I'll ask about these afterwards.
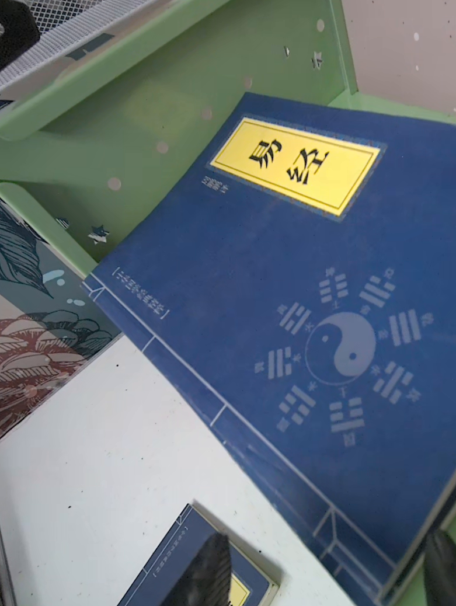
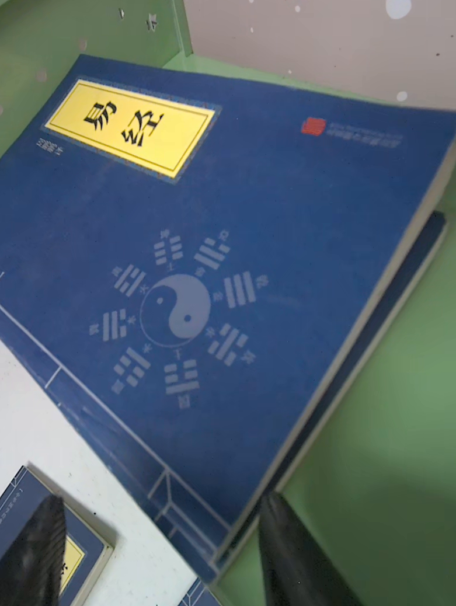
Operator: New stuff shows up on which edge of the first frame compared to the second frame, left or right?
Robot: left
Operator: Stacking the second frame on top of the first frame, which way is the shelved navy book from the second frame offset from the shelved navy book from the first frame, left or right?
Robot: left
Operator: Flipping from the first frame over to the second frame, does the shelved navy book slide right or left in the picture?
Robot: left
